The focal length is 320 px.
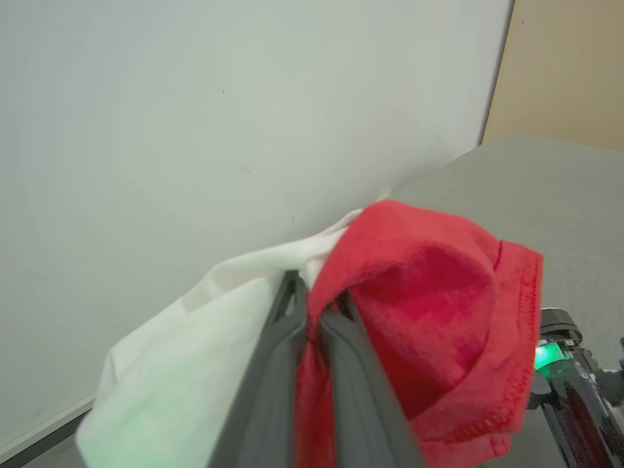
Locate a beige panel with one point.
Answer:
(610,71)

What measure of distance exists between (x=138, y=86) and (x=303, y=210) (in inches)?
18.98

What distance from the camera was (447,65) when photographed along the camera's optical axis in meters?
1.09

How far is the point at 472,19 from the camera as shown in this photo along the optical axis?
1.10 metres

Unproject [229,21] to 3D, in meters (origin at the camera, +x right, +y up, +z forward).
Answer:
(-0.152, 0.389, 0.586)

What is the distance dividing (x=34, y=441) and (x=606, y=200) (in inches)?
52.62

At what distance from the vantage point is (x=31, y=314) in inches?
20.29

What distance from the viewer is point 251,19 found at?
2.008 feet

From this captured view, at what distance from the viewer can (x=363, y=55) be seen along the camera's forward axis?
2.724ft

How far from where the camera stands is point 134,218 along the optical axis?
1.921 ft

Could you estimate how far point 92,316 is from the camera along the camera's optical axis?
23.18 inches

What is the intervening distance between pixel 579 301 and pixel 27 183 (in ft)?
2.79

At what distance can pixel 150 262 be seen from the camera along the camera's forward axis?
2.080 ft

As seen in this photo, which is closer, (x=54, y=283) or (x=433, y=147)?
(x=54, y=283)

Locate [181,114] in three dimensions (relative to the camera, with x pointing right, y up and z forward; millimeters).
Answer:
(-240, 219, 584)

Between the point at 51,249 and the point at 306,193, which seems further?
the point at 306,193

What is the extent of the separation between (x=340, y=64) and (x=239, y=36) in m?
0.28

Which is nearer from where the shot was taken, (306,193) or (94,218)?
(94,218)
